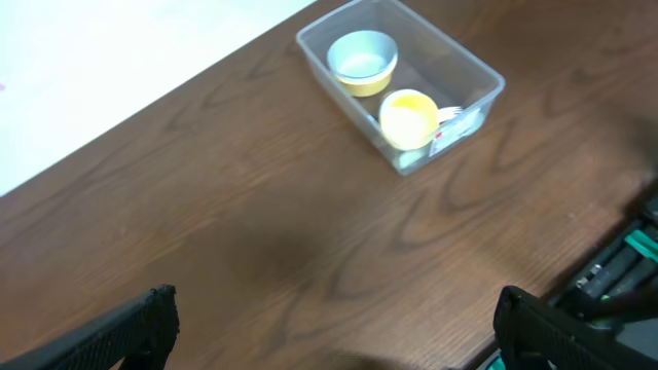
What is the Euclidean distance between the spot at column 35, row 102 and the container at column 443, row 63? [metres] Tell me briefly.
Around 0.718 metres.

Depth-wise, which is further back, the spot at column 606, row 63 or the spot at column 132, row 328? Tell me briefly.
The spot at column 606, row 63.

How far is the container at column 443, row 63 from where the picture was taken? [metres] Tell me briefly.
Roughly 0.544 metres from the viewpoint.

